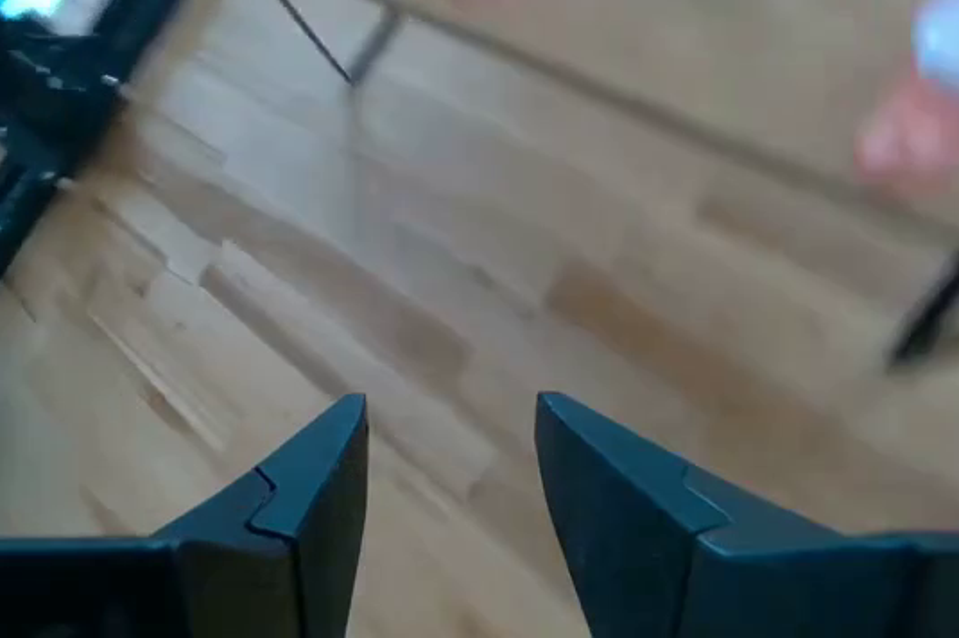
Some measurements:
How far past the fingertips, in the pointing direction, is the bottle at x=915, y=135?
3.8 in.

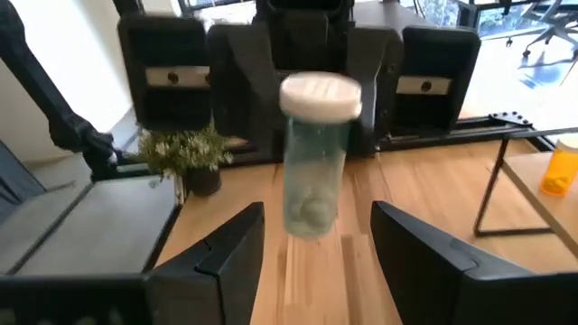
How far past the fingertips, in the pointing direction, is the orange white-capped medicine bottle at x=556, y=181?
6.9 in.

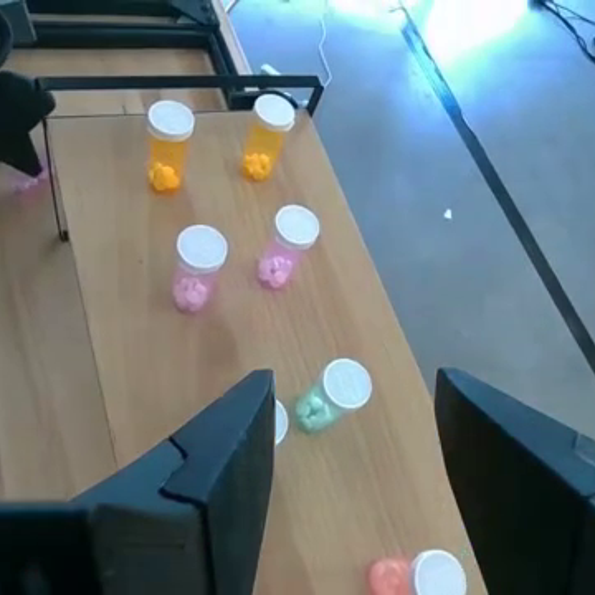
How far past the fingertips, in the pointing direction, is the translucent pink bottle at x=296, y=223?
8.2 in.

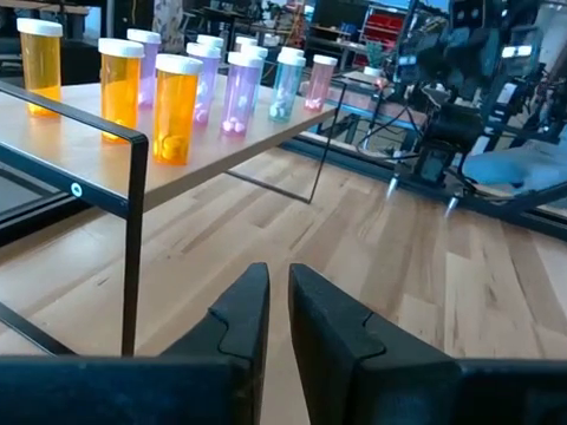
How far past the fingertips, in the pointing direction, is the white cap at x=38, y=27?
6.7 in.

